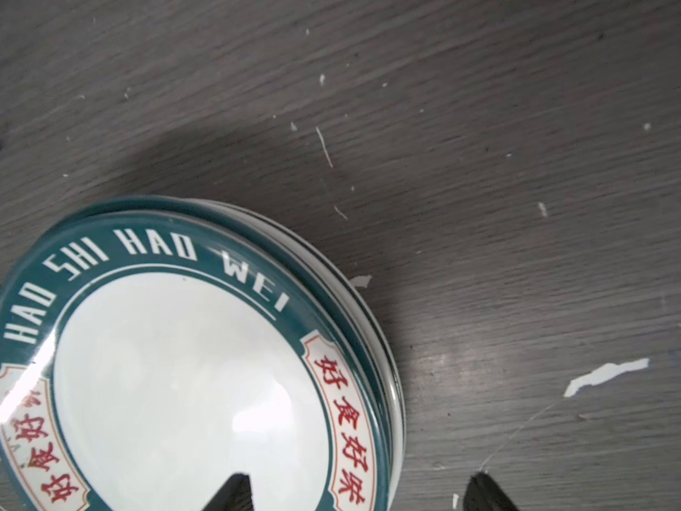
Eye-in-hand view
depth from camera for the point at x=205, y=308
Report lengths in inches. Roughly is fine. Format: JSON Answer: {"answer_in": 6}
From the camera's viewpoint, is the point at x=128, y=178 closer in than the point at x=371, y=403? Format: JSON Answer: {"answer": false}
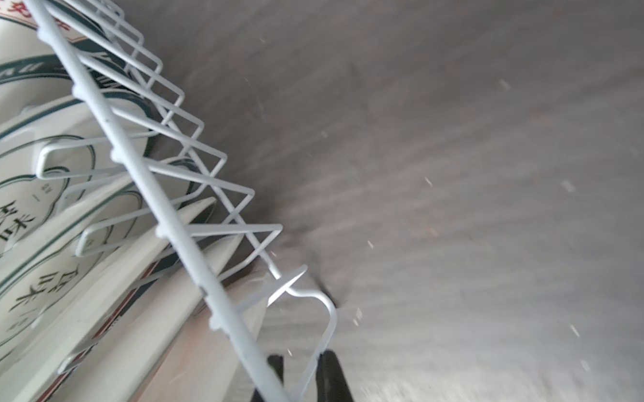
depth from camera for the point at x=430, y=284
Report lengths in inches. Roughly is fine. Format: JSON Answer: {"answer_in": 7}
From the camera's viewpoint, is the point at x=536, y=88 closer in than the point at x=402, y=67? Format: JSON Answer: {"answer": true}
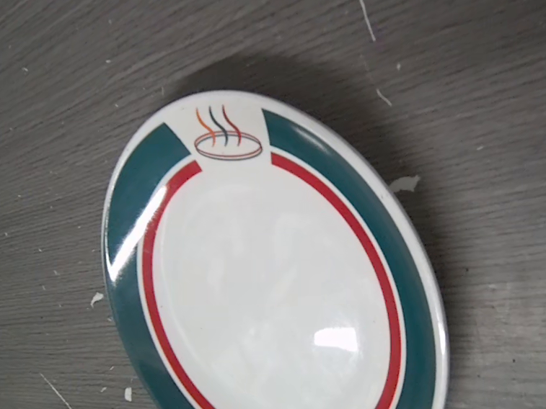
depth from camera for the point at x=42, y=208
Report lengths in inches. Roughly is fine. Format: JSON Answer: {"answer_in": 12}
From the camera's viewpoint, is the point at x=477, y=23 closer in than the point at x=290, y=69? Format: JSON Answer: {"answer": true}
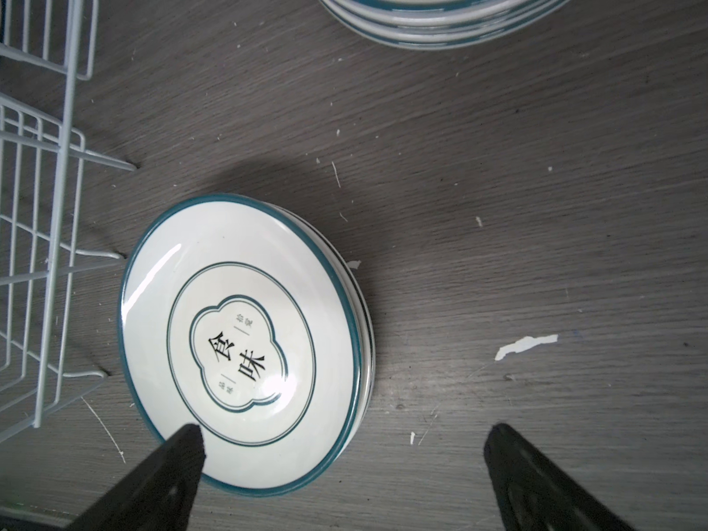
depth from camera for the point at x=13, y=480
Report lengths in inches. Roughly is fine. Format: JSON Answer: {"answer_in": 14}
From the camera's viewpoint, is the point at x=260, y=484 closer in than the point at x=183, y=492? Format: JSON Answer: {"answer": false}
